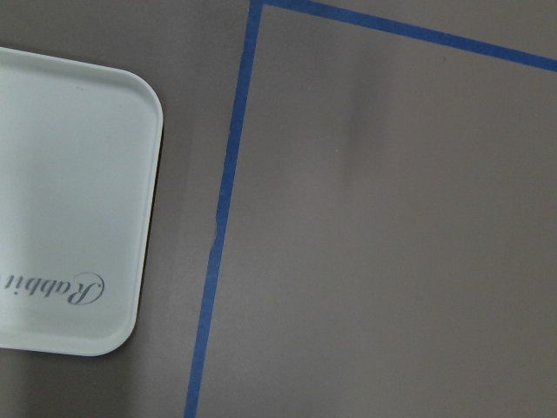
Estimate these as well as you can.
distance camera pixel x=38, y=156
The depth is 30.5 cm.
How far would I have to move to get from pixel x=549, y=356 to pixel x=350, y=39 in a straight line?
That's roughly 35.2 cm.
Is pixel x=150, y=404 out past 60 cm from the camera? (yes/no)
No.
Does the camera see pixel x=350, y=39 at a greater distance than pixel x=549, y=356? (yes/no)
No.
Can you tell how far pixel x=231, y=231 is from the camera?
Approximately 33.3 cm.
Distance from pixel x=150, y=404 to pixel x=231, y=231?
It comes to 16.3 cm.
